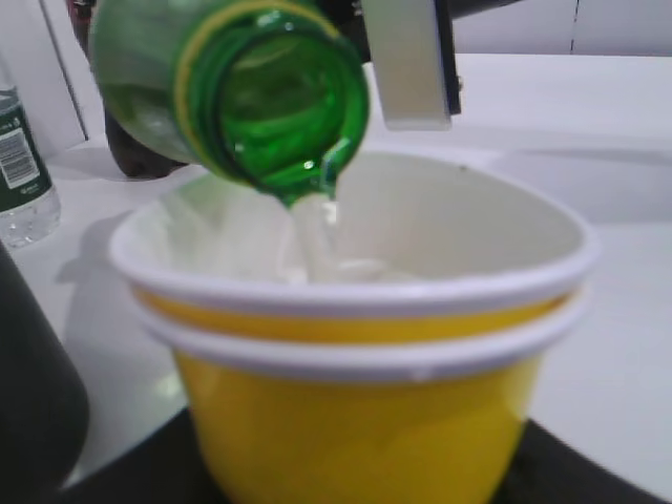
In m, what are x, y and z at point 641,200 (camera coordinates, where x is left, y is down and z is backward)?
(-0.179, -0.020, -0.306)

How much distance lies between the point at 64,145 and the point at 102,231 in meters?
0.20

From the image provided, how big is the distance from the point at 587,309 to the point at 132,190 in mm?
307

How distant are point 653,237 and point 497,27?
0.52 m

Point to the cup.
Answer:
(357, 408)

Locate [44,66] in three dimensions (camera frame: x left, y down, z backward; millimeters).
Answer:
(250, -144, -448)

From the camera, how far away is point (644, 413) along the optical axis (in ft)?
0.58

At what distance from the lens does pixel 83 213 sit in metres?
0.35

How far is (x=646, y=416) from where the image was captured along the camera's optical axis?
176 mm

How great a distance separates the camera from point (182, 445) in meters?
0.07

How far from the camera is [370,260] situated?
0.12 metres

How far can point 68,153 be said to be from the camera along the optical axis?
46.3 centimetres

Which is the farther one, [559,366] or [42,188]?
[42,188]

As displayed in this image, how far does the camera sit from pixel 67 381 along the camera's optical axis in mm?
173

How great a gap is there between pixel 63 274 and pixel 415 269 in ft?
0.78

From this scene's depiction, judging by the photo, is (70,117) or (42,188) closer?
(42,188)

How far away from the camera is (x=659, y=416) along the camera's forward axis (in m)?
0.18

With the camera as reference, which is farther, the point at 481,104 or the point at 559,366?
the point at 481,104
